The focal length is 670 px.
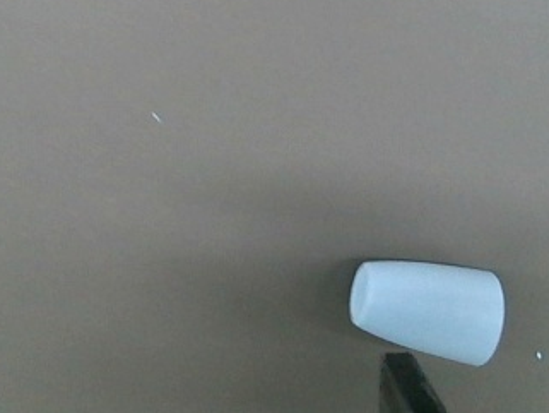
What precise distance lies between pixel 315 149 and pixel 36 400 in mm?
324

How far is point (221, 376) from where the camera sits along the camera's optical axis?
0.597 metres

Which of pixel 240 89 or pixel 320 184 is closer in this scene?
pixel 240 89

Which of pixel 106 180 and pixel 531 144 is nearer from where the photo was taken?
pixel 106 180

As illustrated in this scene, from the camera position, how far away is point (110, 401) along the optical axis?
0.590 m

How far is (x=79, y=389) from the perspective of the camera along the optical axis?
58.2 centimetres

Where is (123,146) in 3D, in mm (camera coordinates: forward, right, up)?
(523, -121, 48)

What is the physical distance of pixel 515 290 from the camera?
610 mm

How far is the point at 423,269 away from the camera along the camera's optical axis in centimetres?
54.2

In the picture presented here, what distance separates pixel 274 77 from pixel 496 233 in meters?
0.239

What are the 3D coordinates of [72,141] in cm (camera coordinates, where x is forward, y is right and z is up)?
(51.5, -16.1, 5.2)

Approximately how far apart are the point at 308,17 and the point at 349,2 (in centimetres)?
3.4

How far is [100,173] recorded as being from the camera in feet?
1.727

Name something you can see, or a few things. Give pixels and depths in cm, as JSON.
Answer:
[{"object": "pale blue cup", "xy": [428, 311], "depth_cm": 52.5}]

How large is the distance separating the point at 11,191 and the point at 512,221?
0.422 metres

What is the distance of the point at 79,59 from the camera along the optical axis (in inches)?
19.56

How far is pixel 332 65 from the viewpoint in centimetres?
52.6
